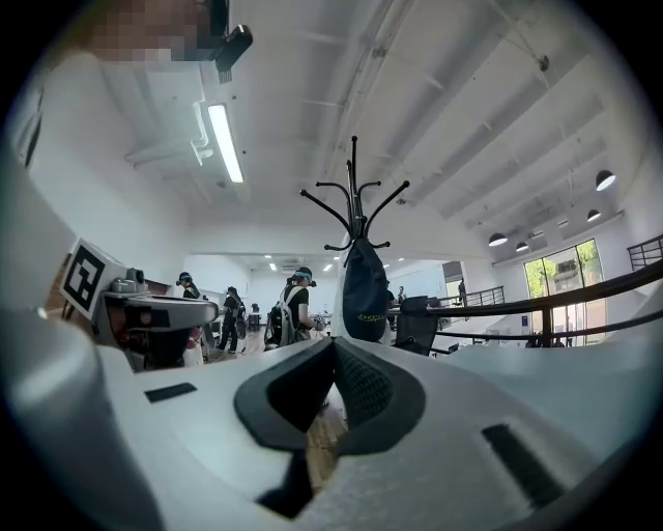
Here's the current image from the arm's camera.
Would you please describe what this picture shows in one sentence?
A fisheye view from a gripper camera shows a bright, open indoor space with a dark coat rack holding a dark bag, and several people in the background.

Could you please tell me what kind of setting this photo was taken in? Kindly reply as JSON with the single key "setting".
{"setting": "large indoor room with white walls and a high white ceiling"}

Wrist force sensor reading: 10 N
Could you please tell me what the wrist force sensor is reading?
It reads 10 N.

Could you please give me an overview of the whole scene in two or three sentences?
The photo looks across a spacious white room through a round fisheye lens, with the pale body and dark jaws of a gripper in the foreground. A dark coat rack with a bag hanging on it stands near the centre, and a few people wearing dark clothes and headgear are to its left. On the right there are curved dark railings, hanging lamps and a large window with greenery outside.

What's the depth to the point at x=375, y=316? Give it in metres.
0.37 m

